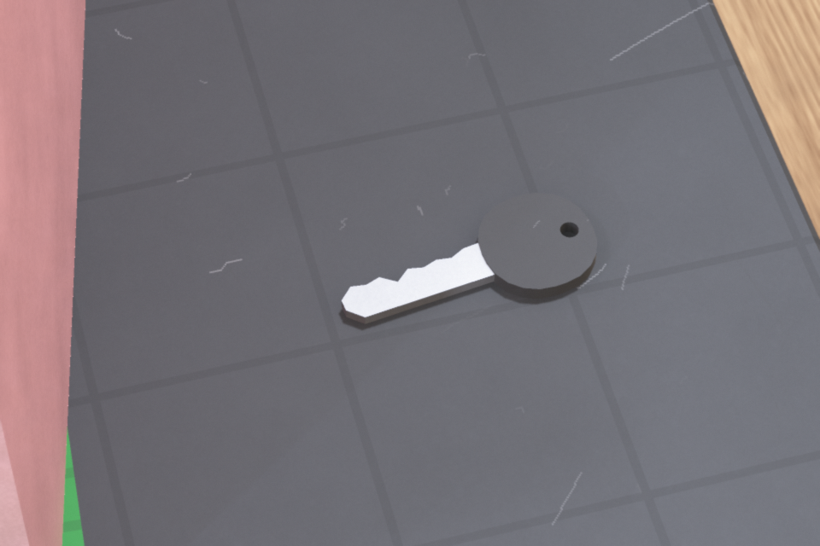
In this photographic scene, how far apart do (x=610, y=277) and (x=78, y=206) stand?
114 mm

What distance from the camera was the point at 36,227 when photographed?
477 mm

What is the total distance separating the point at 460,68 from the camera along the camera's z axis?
0.577 metres

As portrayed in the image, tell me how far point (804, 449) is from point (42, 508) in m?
0.154

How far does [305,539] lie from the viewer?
1.665 ft

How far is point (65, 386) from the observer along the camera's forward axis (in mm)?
520

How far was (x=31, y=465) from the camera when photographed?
1.505 ft

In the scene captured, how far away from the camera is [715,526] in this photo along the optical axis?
20.07 inches

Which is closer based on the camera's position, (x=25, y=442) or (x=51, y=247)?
(x=25, y=442)

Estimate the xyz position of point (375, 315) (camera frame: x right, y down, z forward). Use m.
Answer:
(-0.007, 0.009, 0.535)

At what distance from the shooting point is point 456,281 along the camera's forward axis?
0.540 metres

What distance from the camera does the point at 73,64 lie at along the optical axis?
1.824 feet

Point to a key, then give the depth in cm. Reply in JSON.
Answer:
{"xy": [500, 257], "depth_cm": 54.3}

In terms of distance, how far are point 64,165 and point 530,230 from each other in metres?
0.098

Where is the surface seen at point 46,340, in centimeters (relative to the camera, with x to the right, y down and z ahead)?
(-6.8, 1.3, 48.9)

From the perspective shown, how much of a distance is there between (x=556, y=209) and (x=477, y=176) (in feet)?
0.067

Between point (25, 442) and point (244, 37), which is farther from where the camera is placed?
point (244, 37)

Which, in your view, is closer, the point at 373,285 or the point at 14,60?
the point at 14,60
